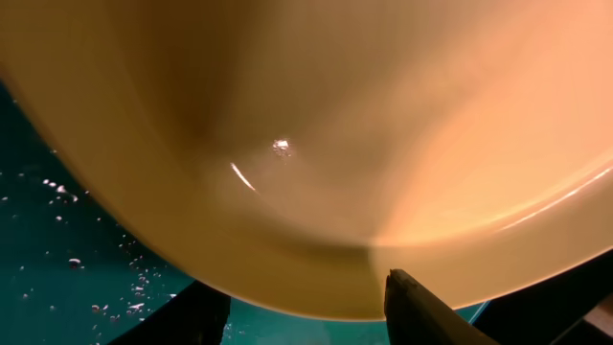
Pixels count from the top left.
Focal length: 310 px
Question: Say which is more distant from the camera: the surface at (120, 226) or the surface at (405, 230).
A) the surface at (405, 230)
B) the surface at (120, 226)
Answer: A) the surface at (405, 230)

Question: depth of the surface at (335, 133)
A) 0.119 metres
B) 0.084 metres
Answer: B) 0.084 metres

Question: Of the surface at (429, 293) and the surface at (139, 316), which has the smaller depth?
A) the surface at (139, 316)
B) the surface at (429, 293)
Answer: B) the surface at (429, 293)

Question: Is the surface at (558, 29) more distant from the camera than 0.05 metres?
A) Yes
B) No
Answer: A) Yes

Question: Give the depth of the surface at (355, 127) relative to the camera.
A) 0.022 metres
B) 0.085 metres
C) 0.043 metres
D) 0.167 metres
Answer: B) 0.085 metres

